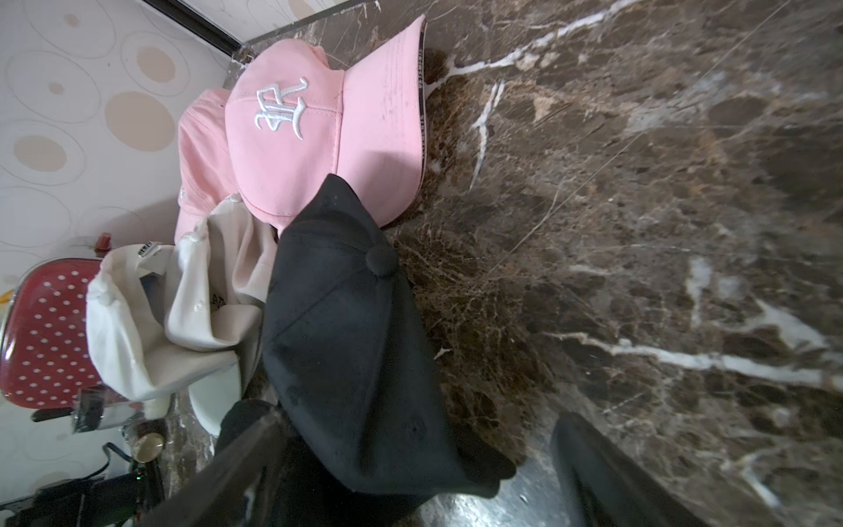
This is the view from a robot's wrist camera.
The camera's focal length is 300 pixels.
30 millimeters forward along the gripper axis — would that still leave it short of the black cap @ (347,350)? Yes.
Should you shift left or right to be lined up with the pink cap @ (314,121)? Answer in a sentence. Relative to the end effector, the pink cap @ (314,121) falls on the left.
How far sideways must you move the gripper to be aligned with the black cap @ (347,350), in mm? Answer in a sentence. To be in line with the black cap @ (347,350), the fingertips should slide 34 millimeters left.
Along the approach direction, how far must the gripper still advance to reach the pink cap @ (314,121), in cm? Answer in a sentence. Only counting the approach direction, the pink cap @ (314,121) is forward of the fingertip plane by 18.8 centimeters.
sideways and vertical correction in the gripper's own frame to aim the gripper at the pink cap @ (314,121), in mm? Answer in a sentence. To center the pink cap @ (314,121) on the tool axis, the gripper moves 85 millimeters left and 76 millimeters up.
